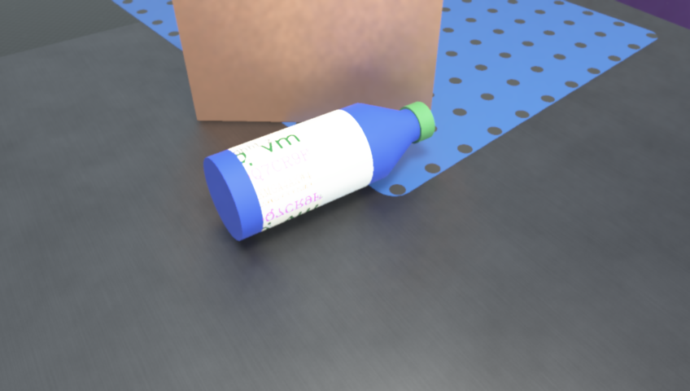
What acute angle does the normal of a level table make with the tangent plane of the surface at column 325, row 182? approx. 11 degrees
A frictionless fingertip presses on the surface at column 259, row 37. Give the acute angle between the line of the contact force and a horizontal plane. approx. 0 degrees
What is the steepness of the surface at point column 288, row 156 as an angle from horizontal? approx. 28 degrees
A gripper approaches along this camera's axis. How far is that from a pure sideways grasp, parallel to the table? approx. 41 degrees
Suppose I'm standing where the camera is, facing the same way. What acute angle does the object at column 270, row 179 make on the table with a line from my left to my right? approx. 33 degrees
